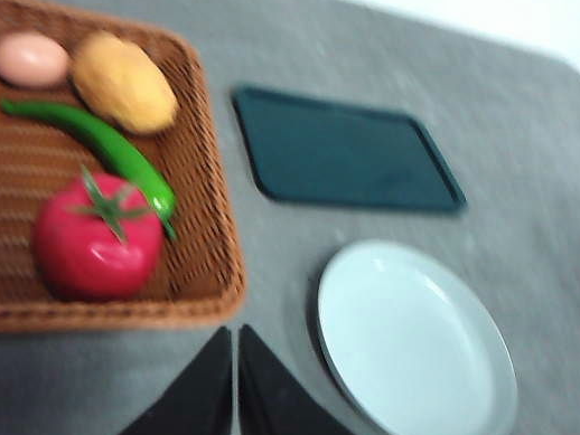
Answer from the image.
Q: how far do my fingers have to go to hit the plate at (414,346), each way
In millimetres, please. Reply in plain English.
A: Looks like 151 mm to the right, 182 mm down and 262 mm forward.
Q: Give the straight-line distance between the basket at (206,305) and the tool tip. In millimetres, please. Answer in a sentence.
A: The fingertips are 186 mm from the basket.
Q: Along the line the hand is pointing, how far ahead of the fingertips does the green pepper lie? In millimetres, please. Tell me briefly.
A: About 284 mm.
Q: fingertips—the orange fruit distance? In millimetres, please. Answer in a sentence.
A: I'd put it at 321 mm.
Q: How far ahead of your fingertips is the tomato, counting only the way the gripper faces? In millimetres, please. Tell me briefly.
A: Looks like 160 mm.
